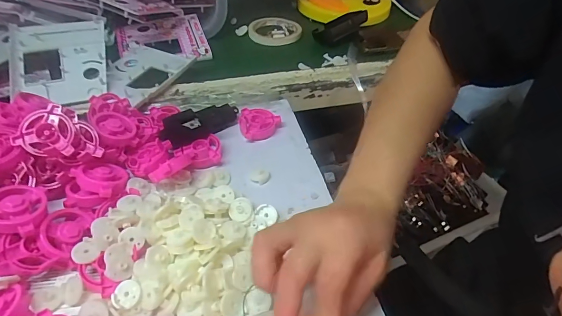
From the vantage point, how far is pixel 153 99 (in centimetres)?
48.8

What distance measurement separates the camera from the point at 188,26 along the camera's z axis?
63.3 centimetres

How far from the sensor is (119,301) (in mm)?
293

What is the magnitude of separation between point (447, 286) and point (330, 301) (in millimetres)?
201

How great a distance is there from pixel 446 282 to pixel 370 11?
0.55m

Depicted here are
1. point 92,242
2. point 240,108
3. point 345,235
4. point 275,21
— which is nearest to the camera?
point 345,235

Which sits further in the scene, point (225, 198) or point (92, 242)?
point (225, 198)

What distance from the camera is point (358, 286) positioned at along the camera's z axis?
254 millimetres

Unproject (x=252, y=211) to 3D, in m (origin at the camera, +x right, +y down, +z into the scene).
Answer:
(-0.030, 0.055, 0.365)

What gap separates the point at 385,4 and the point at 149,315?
0.69 m

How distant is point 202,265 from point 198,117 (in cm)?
19.5

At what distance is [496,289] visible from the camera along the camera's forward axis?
0.35 m

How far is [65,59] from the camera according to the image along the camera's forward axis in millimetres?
495

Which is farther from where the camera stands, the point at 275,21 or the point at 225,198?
the point at 275,21

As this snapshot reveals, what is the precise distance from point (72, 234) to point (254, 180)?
0.612ft

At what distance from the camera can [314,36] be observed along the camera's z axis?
2.078 feet

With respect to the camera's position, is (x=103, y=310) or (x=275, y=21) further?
(x=275, y=21)

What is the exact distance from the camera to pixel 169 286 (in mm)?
297

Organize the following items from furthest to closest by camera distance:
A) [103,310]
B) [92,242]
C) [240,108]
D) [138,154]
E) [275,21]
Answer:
[275,21], [240,108], [138,154], [92,242], [103,310]

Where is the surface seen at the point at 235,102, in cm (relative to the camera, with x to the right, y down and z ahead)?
(-6.4, -7.8, 49.5)

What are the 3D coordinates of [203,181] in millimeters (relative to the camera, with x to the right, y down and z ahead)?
(-88, 26, 401)

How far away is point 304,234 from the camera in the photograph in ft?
0.83

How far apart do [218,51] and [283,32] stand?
12.9cm
